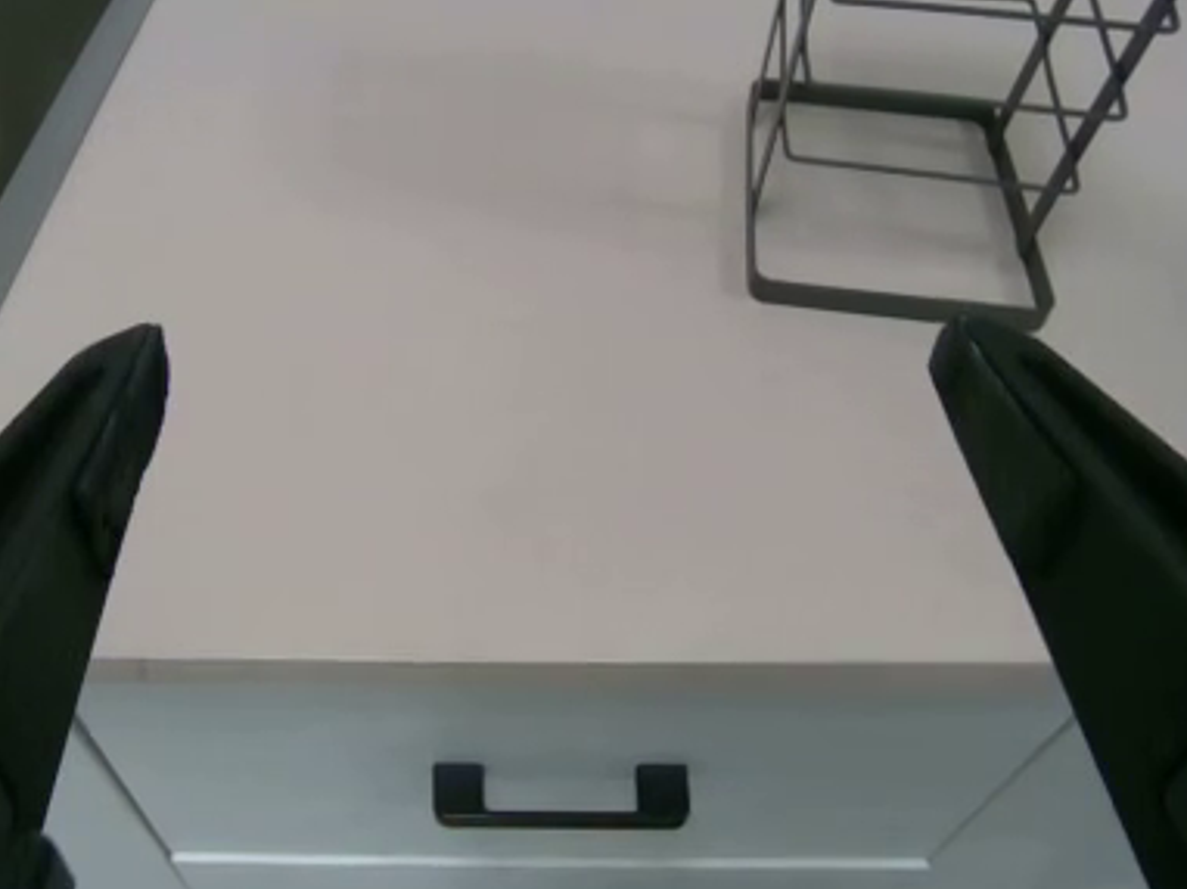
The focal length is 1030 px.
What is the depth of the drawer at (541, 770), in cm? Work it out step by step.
Physical size ≈ 36.4 cm
Edge pixels: (116, 770), (1020, 770)
Apparent size = 1020 − 116 = 904 px
Distance = focal length × physical size ÷ apparent size = 1030 × 36.4 ÷ 904 = 41.5 cm
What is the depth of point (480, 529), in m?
0.343
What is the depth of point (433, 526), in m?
0.344
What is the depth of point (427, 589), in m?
0.328
